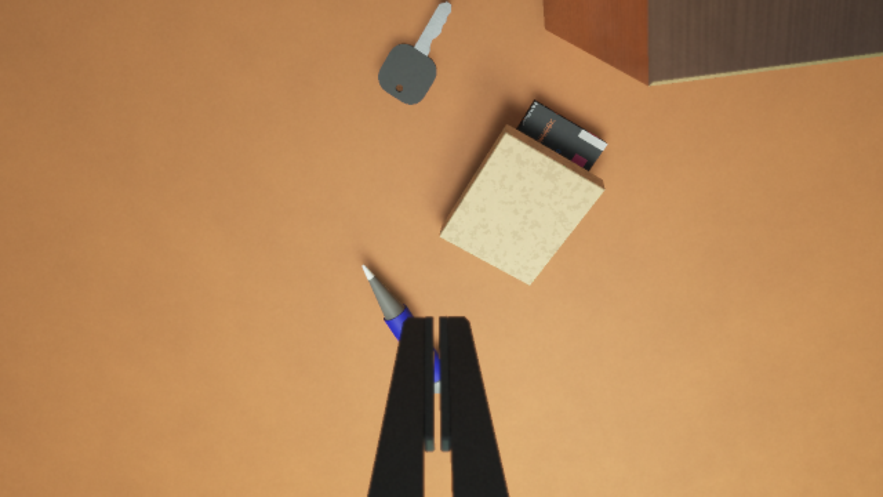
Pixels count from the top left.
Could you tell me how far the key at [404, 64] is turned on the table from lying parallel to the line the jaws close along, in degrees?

57

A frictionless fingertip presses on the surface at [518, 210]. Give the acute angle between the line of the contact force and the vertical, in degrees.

9

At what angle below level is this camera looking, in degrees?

67

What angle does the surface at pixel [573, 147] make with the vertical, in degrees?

90

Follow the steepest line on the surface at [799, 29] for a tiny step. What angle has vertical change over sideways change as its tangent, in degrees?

0

